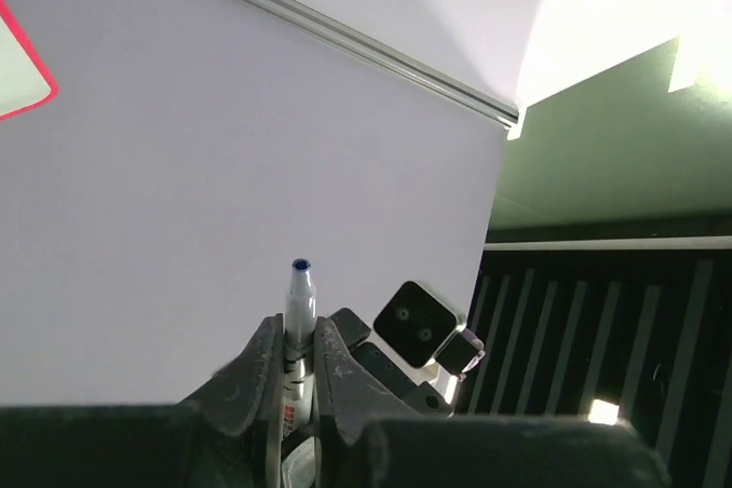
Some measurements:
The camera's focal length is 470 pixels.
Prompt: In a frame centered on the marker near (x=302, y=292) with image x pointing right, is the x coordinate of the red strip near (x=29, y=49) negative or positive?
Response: Negative.

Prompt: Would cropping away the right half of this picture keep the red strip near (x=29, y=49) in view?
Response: Yes.

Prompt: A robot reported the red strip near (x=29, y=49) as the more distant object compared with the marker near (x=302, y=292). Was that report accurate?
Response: Yes.

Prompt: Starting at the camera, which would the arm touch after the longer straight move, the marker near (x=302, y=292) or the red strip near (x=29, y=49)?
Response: The red strip.

